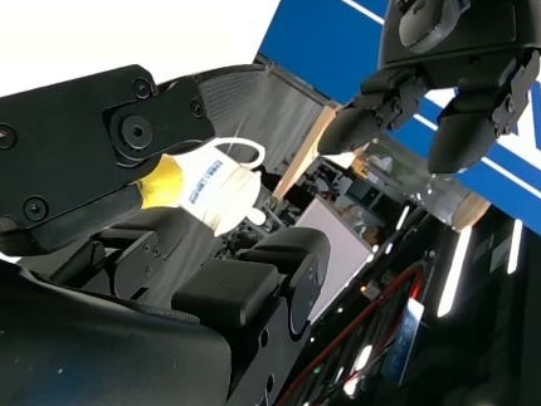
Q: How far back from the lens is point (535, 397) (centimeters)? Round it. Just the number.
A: 288
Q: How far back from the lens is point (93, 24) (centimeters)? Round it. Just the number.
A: 33
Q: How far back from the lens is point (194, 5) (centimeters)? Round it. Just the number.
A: 45
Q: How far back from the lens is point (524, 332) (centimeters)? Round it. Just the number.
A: 327
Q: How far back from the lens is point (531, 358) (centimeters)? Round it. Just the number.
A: 308
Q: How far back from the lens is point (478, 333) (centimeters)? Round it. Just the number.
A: 356
